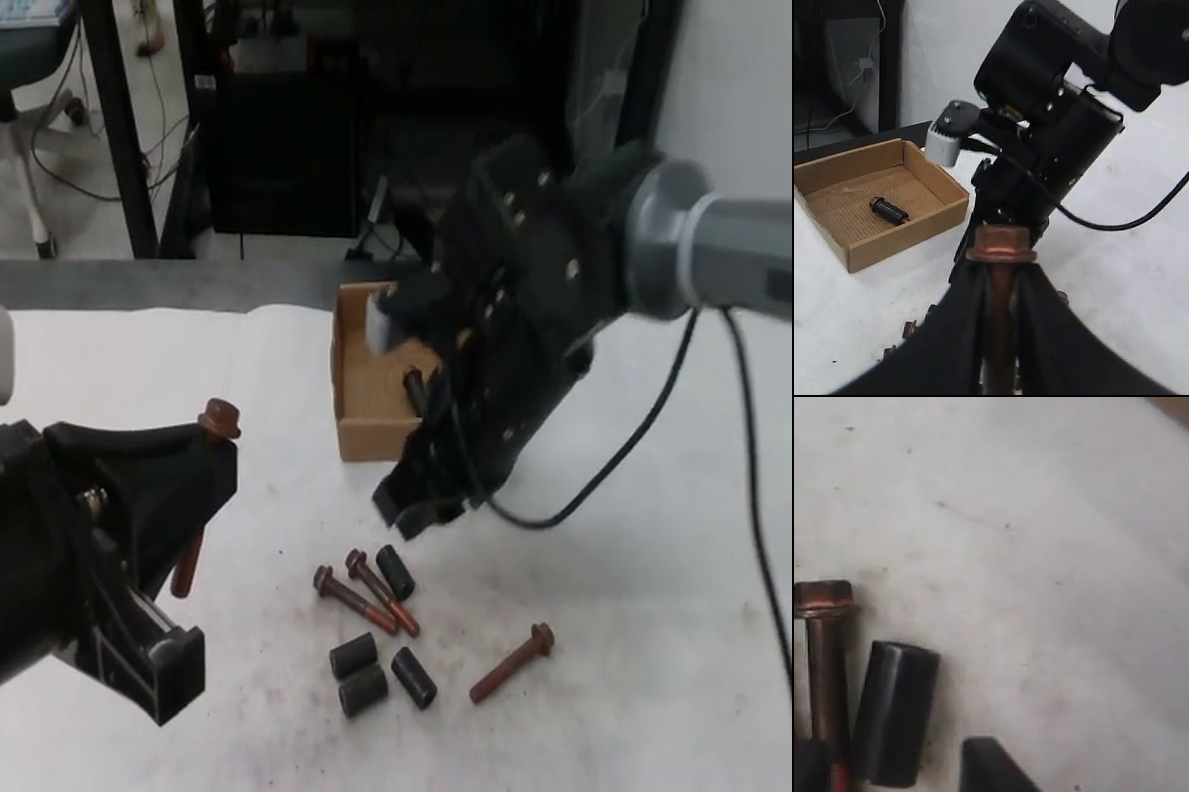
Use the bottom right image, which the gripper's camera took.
Using depth, how far is the loose bolt at (823, 678) from the sleeve at (896, 710)? I need it in cm.
=> ~2.2 cm.
In this picture, how far from the camera is the sleeve at (896, 710)? I need it in cm.
=> ~16.5 cm.
Kindly provide the distance between the surface at (971, 489) and the surface at (972, 600). I need it in cm.
=> ~3.0 cm.
I want to know how far the surface at (853, 559) is from the surface at (819, 474). I need it in cm.
=> ~2.6 cm.
How far off is the loose bolt at (823, 678) from whoever took this picture? I need it in cm.
=> ~17.2 cm.
Determine whether the surface at (946, 600) is positioned at a distance of less than 27 cm from the camera. True or false?
=> True.
